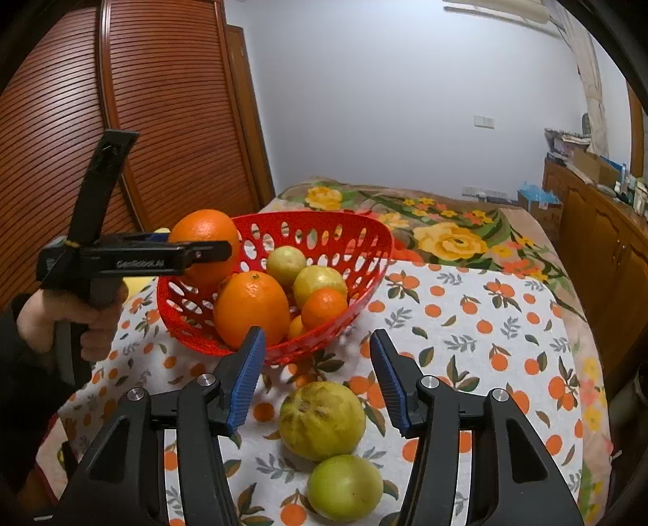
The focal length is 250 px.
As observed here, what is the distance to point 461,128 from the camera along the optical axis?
147.4 centimetres

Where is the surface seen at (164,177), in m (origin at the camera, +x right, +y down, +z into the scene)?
(-0.614, -0.366, 0.821)

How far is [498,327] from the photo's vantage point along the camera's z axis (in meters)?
0.221

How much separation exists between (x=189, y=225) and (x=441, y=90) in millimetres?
2030

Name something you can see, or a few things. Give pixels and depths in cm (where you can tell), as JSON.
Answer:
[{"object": "big yellow-green citrus", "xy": [321, 421], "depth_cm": 13.1}, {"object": "orange-print cloth", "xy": [486, 323], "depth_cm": 23.1}, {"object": "red perforated basket", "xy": [324, 230], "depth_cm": 32.3}, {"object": "smaller green citrus", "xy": [344, 488]}, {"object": "small mandarin", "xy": [324, 307], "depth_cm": 20.9}]

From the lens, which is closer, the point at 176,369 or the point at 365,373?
the point at 365,373

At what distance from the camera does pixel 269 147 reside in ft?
7.290

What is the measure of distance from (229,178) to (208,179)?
0.486ft

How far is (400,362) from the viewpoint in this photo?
0.294 feet

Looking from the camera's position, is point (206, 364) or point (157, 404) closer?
point (157, 404)

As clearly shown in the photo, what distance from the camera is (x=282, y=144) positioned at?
7.068ft

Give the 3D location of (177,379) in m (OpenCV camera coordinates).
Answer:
(-0.161, 0.129, 0.235)

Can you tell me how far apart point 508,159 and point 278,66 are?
2100mm

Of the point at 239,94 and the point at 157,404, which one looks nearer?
the point at 157,404

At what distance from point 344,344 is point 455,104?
79.39 inches

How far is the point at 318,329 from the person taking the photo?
14.8 centimetres

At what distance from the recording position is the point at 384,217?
1.104m

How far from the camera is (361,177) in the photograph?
208.4 cm
